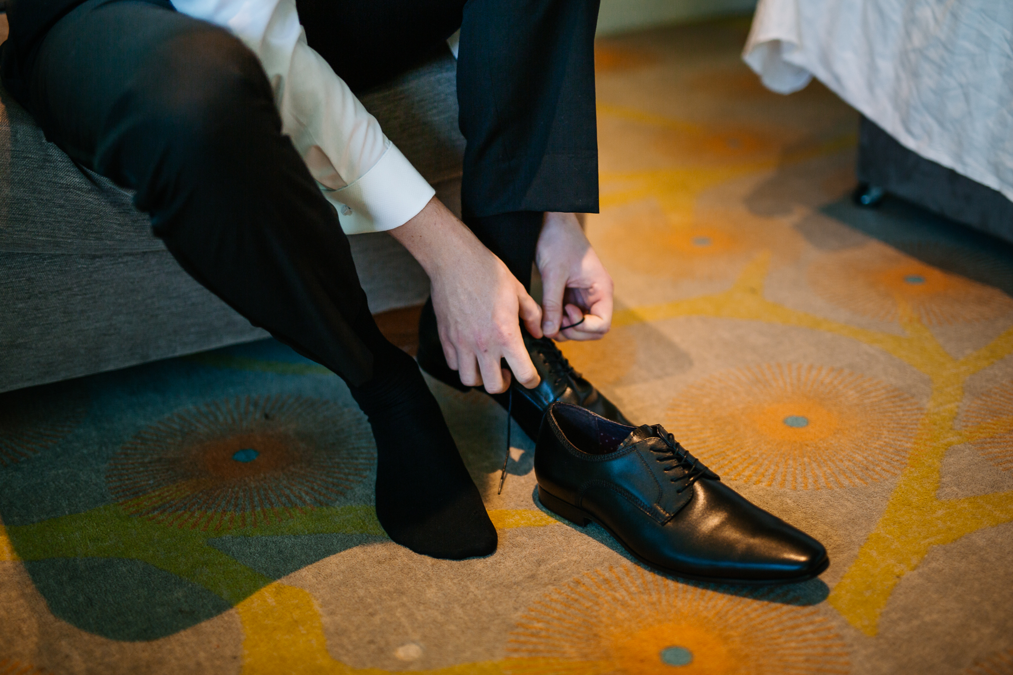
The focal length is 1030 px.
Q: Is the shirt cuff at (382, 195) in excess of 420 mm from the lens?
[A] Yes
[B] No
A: A
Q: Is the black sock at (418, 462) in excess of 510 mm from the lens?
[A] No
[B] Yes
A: B
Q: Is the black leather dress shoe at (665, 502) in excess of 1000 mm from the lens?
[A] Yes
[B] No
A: B
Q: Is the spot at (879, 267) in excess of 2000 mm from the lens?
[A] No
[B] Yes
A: A
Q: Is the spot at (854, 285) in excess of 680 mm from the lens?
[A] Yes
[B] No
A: A
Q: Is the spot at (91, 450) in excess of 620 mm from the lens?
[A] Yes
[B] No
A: A
